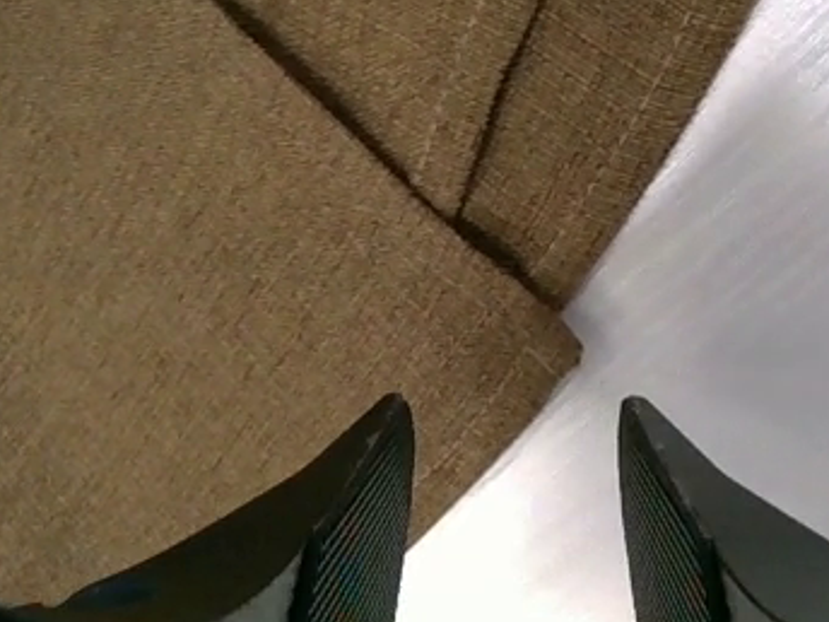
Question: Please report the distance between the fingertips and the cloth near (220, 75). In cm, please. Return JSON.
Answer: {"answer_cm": 8.4}

